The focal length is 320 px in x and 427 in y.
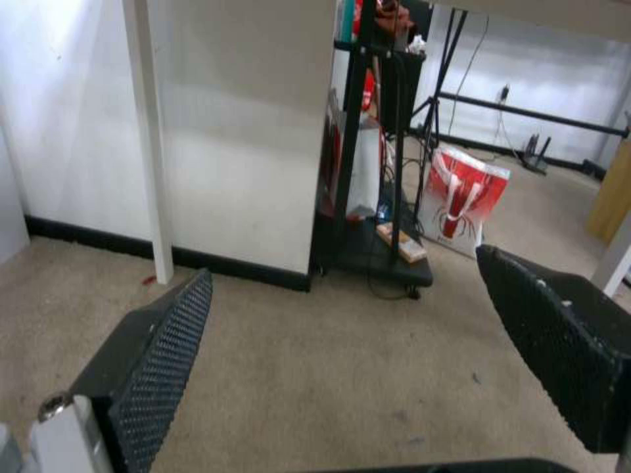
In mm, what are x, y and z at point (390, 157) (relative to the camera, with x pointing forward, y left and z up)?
(1239, -283, 247)

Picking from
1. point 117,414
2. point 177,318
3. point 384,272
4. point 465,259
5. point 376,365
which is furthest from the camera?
point 465,259

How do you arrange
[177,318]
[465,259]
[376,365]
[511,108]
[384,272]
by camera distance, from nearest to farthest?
[177,318] → [376,365] → [384,272] → [465,259] → [511,108]

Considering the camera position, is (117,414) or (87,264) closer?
(117,414)

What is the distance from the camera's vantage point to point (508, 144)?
2.746 meters

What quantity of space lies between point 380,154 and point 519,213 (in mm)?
1182

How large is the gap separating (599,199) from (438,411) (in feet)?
5.626

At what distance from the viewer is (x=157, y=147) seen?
2.583ft

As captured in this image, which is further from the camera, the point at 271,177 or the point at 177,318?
the point at 271,177

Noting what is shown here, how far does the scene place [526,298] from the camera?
89 mm

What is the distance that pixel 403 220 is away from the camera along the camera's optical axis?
1.257m

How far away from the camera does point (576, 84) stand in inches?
100.67

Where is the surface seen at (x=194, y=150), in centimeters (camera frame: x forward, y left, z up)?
(85.7, 33.0, 18.6)

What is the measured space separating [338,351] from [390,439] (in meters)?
0.213

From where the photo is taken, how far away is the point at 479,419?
75.8 centimetres

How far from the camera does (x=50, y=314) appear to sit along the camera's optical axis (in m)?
0.785

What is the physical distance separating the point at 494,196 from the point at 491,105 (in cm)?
156.5

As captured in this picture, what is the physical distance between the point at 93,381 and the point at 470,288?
1254mm

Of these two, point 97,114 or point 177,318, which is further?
point 97,114

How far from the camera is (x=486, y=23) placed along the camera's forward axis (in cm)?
245.0

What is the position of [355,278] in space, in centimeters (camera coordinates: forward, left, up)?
(108.7, -13.0, -9.0)

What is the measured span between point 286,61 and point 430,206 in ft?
2.676

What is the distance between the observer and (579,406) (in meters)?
0.072
